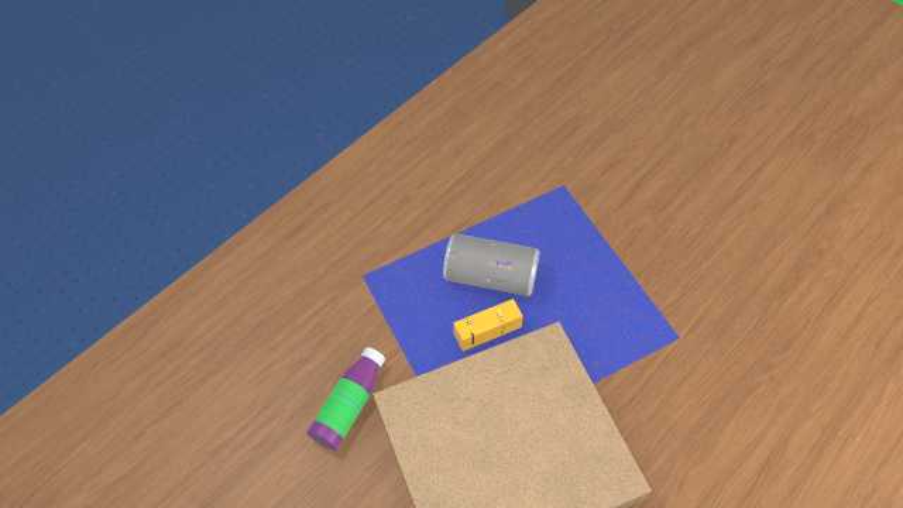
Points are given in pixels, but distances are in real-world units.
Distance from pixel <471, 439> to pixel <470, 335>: 13.8 cm
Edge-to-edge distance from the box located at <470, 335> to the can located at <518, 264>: 1.3 cm
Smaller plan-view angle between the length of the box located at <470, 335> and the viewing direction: 69°
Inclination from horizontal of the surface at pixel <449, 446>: 0°
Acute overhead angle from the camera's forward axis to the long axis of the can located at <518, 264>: 74°
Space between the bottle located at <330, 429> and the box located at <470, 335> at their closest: 9.9 cm
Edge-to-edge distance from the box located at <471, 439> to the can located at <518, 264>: 5.4 cm
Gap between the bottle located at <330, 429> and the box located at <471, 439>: 0.6 cm
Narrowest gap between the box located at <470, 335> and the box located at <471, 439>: 2.3 cm
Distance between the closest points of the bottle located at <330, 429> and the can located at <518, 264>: 13.9 cm
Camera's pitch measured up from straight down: 32°
